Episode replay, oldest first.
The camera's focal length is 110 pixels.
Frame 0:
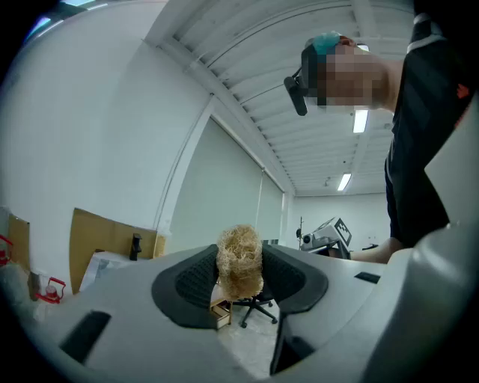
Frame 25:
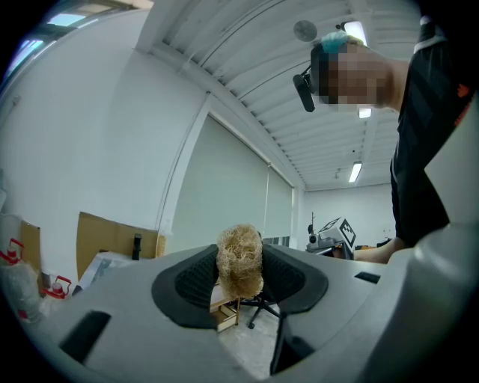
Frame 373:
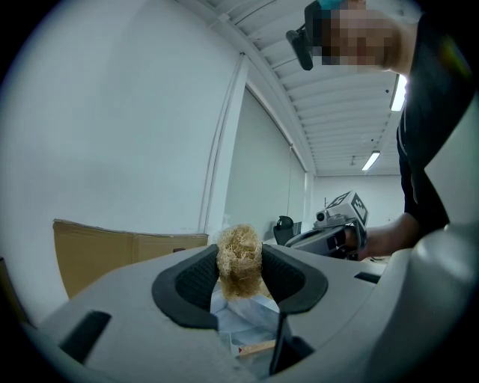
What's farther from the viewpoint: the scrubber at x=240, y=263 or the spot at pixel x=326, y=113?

spot at pixel x=326, y=113

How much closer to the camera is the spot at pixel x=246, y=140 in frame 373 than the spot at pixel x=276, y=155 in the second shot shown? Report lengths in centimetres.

132

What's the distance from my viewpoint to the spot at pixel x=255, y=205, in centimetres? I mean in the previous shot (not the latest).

202

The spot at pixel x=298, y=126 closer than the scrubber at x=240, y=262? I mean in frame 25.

No

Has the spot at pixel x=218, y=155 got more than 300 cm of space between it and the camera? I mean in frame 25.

No

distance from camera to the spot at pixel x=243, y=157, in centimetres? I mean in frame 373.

105

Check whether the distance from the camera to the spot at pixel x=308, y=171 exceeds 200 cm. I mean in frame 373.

Yes

